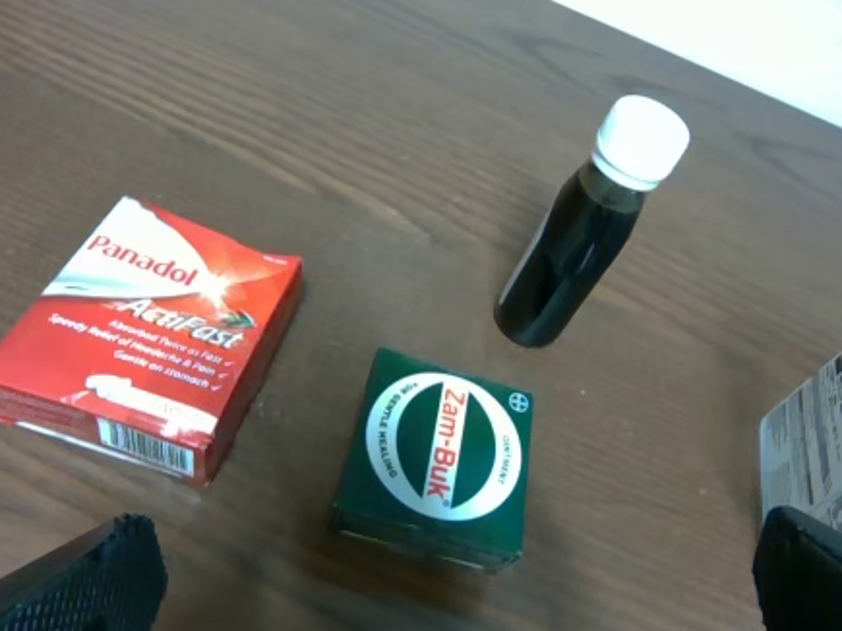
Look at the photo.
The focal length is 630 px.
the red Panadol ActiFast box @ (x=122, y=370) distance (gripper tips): 140 mm
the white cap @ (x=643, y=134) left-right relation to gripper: right
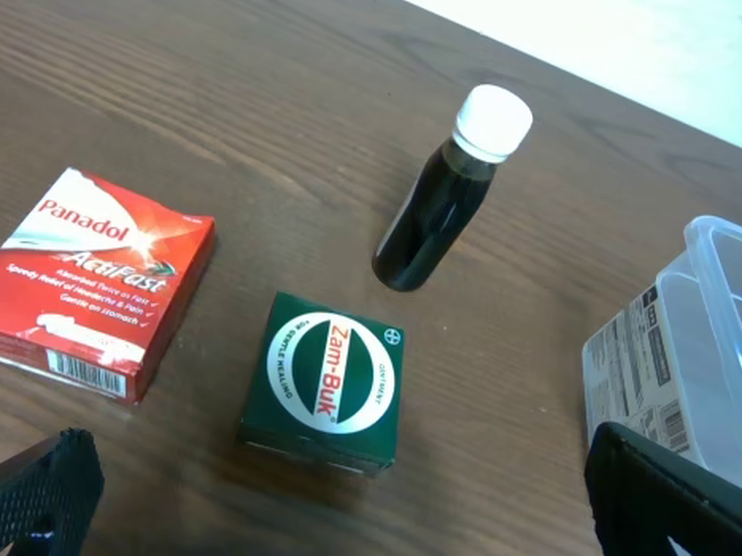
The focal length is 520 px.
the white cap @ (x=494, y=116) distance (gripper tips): 173 mm
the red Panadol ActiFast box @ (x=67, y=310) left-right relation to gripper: left
